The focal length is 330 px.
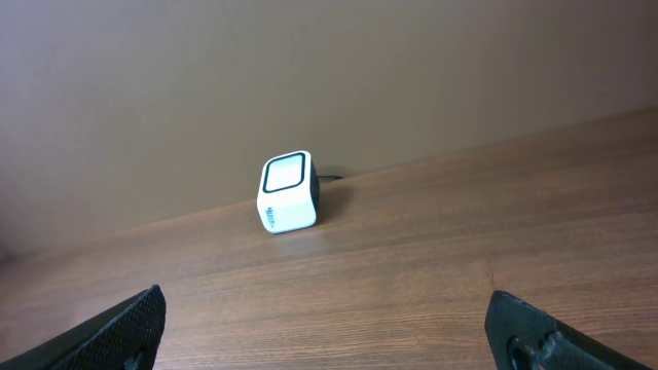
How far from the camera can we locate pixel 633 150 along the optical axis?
1.422ft

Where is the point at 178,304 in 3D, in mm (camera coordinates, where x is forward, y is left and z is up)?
(447, 199, -163)

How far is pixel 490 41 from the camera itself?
0.503m

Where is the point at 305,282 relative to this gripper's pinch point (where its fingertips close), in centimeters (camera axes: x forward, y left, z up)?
(31.0, 2.4, -8.4)

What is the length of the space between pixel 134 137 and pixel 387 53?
511 mm

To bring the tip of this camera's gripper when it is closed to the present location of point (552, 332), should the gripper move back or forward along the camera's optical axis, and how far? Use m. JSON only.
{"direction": "back", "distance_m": 0.026}

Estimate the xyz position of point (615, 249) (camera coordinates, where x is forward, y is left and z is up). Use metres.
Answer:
(0.307, -0.269, -0.061)

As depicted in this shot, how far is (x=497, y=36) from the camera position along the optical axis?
49.9 cm

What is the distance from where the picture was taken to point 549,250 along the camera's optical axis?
12.98 inches

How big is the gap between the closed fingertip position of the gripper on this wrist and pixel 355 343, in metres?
0.240

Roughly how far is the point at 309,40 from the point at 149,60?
29.1 centimetres

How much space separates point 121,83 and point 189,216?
289mm

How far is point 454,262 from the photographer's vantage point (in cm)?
35.6

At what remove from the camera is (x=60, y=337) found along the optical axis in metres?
0.065

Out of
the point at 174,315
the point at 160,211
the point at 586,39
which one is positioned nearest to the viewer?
the point at 174,315

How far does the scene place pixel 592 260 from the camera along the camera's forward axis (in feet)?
0.999

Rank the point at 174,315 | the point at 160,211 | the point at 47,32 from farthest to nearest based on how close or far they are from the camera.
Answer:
the point at 160,211 > the point at 47,32 > the point at 174,315

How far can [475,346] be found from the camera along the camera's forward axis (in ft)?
0.876

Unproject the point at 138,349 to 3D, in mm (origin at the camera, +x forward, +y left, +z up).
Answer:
(82, 47, -41)

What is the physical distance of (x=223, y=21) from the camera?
0.540 metres

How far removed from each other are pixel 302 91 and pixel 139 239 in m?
0.459

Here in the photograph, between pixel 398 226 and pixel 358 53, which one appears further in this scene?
pixel 358 53

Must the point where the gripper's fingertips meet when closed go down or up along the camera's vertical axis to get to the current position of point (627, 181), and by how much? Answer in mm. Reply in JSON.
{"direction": "up", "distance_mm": 38}

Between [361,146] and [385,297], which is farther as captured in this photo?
[361,146]

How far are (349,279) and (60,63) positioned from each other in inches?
25.78

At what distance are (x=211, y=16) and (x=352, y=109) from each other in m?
0.275

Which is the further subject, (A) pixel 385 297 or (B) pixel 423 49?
(B) pixel 423 49
